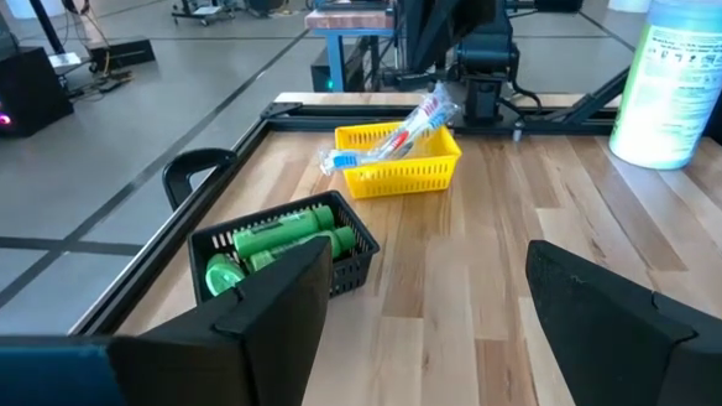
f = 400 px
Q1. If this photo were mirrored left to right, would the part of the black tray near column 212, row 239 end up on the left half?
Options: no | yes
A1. no

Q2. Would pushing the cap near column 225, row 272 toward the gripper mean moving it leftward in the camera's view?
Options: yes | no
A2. no

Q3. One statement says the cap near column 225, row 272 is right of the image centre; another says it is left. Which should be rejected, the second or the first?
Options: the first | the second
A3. the first

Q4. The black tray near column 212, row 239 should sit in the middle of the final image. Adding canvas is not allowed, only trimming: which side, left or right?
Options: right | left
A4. right

